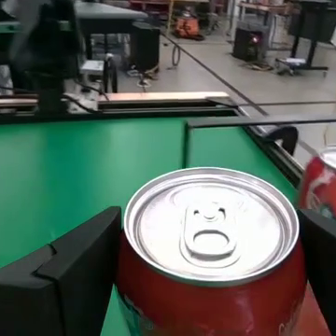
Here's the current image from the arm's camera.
Prompt: Does the camera see point (330, 15) from a shorter distance than the red Fanta can seen at (205, 232)? Answer yes or no.
Response: no

Prompt: Which is farther out, point (286, 89) or point (216, 231)?
Response: point (286, 89)

Prompt: Depth to point (173, 149), please. Measure in m. Round it.
Response: approximately 0.5 metres

